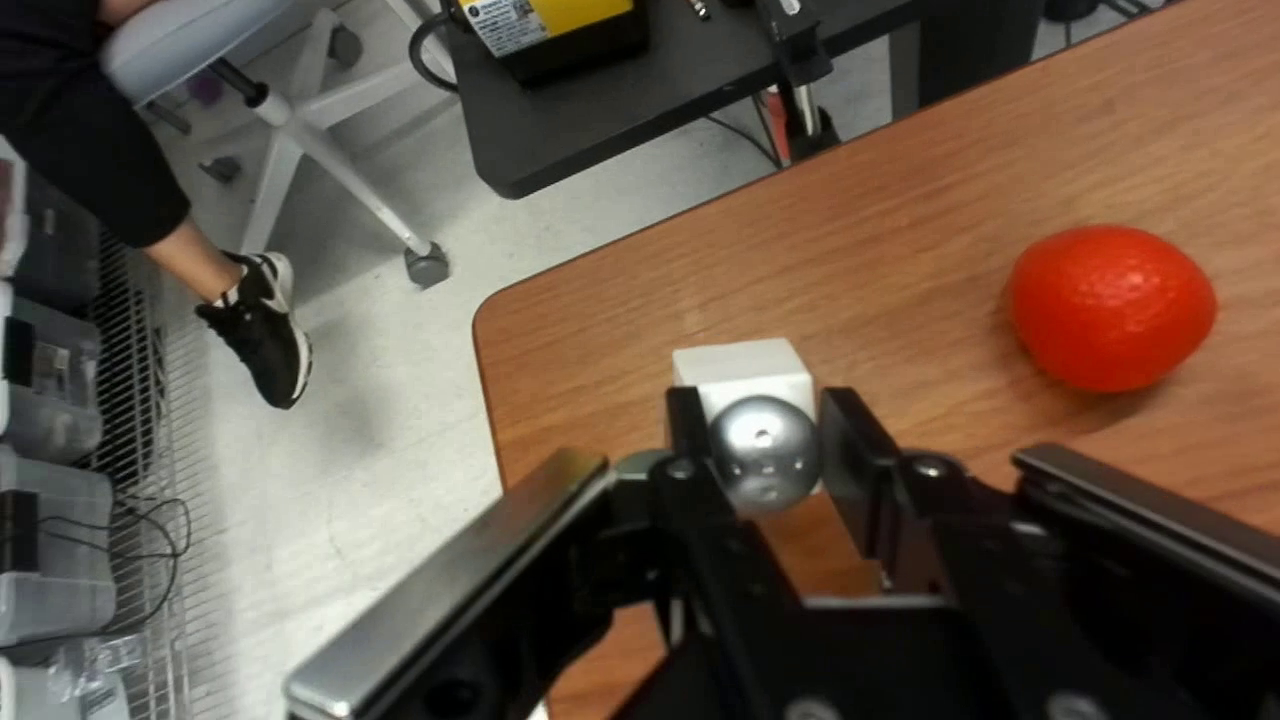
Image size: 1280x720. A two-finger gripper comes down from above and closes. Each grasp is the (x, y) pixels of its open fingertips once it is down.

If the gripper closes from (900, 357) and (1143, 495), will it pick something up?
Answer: No

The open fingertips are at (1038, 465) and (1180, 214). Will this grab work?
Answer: Yes

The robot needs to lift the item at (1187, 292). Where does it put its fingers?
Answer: [[970, 265], [1217, 397]]

